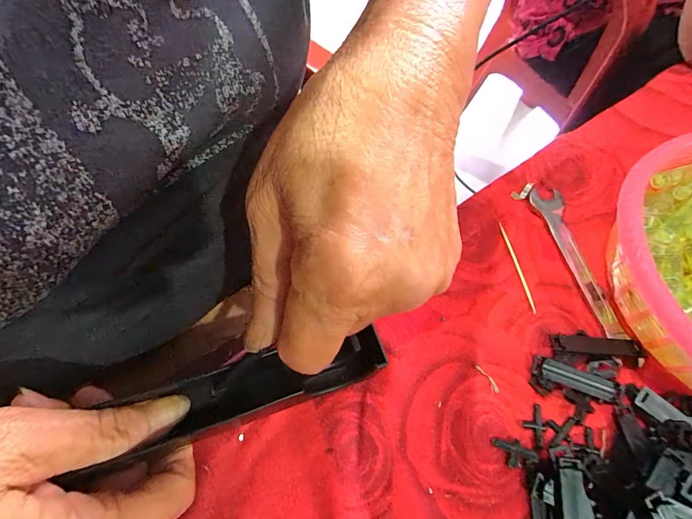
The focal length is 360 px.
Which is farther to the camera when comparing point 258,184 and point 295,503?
point 295,503

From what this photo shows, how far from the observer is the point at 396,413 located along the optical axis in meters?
0.188

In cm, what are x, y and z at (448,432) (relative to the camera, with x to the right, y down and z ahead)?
(5.2, 8.8, 18.4)

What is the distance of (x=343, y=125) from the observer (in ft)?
0.373

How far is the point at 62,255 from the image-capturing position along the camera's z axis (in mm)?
135

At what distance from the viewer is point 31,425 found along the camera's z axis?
0.396ft

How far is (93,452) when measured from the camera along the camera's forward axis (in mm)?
133

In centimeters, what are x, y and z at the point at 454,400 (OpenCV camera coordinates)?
(5.8, 7.5, 19.1)

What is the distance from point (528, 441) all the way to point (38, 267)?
0.749 feet

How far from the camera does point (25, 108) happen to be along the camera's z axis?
115 millimetres

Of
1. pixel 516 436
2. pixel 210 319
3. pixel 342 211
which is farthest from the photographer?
pixel 210 319

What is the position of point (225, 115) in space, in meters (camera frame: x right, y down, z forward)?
(-0.056, -0.067, 0.168)

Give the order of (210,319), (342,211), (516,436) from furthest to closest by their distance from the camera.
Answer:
1. (210,319)
2. (516,436)
3. (342,211)

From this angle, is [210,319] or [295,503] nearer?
[295,503]

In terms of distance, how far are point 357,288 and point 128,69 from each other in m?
0.118

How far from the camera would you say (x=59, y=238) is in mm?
130

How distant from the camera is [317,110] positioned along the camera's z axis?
0.118m

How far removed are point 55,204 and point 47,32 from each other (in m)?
0.054

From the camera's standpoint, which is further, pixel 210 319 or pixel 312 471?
pixel 210 319

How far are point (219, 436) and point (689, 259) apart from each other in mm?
268

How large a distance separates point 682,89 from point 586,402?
0.913 feet

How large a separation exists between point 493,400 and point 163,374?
186 mm

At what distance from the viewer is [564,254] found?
0.228 meters
